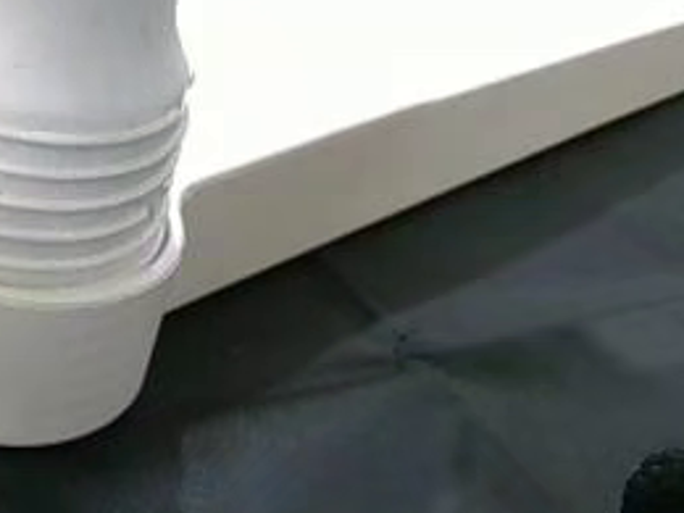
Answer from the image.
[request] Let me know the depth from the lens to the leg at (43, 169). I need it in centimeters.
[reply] 15.8 cm
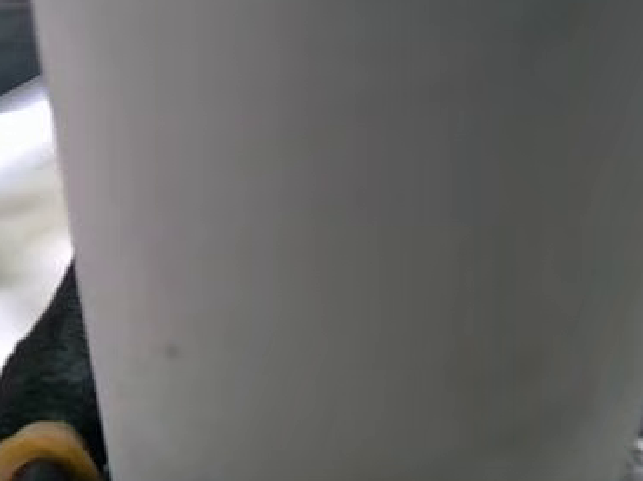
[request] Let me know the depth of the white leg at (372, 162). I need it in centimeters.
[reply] 4.8 cm
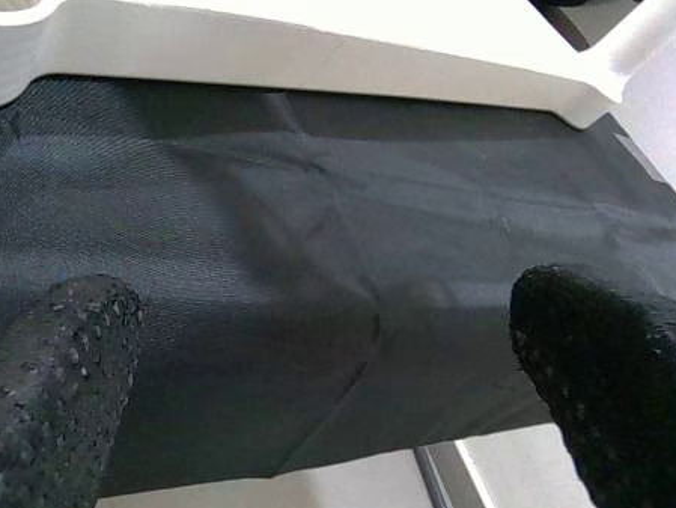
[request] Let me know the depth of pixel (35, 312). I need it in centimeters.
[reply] 7.6 cm
